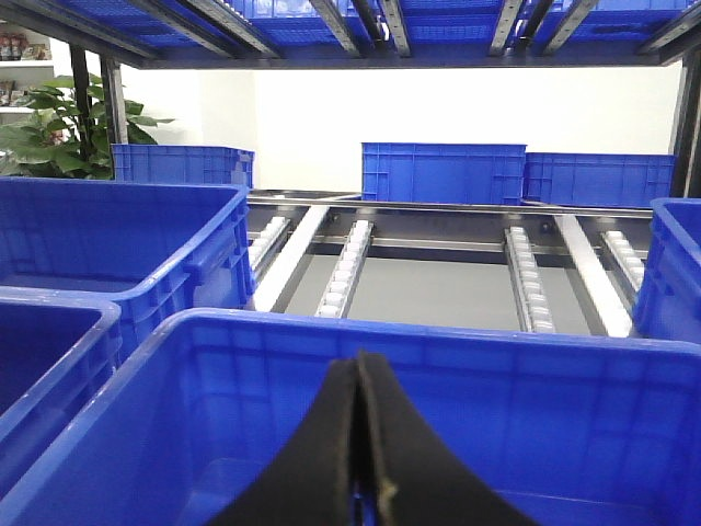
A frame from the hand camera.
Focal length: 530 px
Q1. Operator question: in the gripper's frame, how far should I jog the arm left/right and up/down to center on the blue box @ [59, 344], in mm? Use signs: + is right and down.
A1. -254, 171

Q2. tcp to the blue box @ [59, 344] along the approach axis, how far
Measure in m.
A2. 0.32

